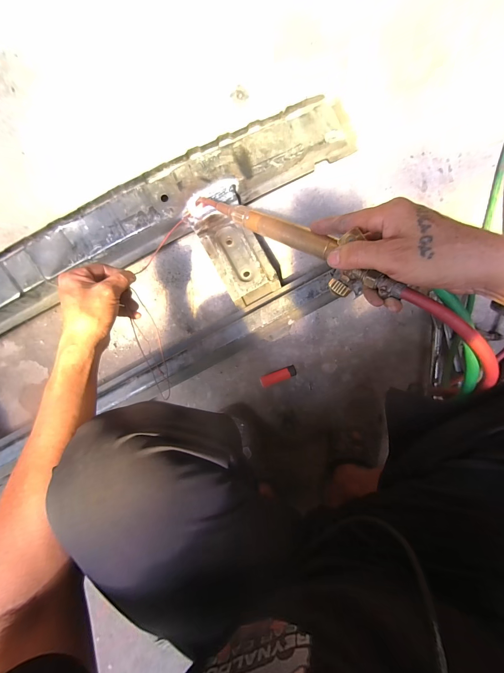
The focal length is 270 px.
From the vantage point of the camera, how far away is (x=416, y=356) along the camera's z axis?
1.929 ft

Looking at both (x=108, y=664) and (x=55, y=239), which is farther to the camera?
(x=108, y=664)

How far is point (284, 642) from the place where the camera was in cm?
19.3

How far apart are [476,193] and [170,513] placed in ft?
2.529

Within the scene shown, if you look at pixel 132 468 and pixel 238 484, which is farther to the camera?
pixel 238 484

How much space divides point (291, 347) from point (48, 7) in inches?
33.21

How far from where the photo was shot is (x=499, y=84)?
1.811ft

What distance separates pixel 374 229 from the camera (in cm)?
24.2

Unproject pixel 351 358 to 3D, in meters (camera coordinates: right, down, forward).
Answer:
(0.221, 0.048, 0.592)

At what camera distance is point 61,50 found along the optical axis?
55.1 centimetres

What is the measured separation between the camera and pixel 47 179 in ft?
1.869

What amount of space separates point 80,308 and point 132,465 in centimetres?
19.5

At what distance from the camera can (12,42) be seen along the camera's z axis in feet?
1.781

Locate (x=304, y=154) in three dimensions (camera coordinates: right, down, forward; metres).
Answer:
(0.097, -0.340, 0.499)

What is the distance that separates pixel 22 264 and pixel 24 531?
42.8 centimetres

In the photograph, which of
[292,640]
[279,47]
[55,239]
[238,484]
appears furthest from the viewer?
[279,47]

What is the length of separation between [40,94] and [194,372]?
66.0 cm

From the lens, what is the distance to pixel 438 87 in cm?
56.0

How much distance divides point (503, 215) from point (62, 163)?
3.091 feet

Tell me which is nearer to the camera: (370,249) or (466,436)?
(370,249)

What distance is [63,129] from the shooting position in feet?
1.864

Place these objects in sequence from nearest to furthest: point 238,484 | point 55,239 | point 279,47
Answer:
point 238,484
point 55,239
point 279,47

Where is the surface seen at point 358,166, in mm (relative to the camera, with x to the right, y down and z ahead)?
(223, -356, 561)
